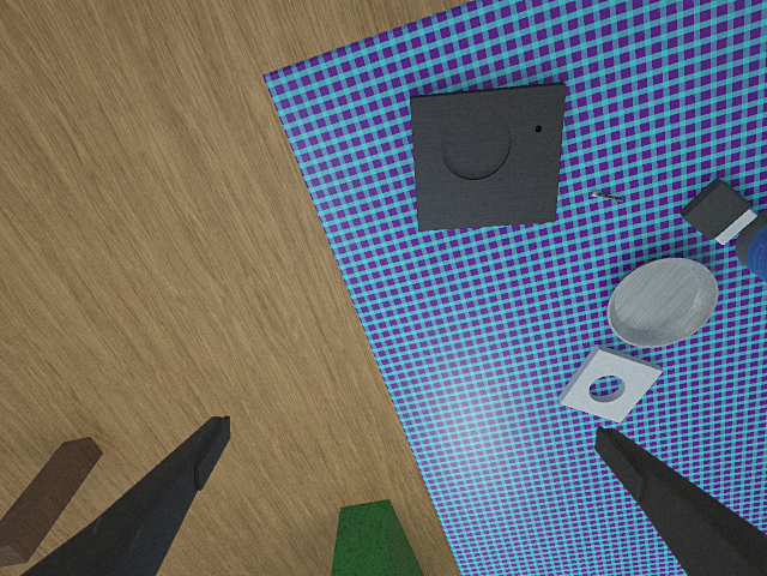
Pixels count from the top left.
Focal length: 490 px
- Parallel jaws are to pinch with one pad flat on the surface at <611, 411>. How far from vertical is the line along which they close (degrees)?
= 0
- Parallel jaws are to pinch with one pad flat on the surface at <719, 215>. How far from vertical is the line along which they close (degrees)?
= 0
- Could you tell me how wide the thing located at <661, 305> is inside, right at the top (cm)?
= 8
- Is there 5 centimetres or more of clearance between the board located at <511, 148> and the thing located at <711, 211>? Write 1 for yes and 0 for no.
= 1
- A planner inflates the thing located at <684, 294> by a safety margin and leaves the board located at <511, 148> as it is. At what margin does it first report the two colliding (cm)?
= 7
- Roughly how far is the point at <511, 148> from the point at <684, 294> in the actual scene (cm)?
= 19
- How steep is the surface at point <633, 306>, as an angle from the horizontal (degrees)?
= 0
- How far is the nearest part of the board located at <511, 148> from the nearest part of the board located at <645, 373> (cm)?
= 13
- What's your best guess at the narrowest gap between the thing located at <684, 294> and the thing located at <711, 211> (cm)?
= 2
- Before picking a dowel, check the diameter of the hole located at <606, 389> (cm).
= 3
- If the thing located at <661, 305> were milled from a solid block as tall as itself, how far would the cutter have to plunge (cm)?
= 1
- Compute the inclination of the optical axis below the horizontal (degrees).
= 60
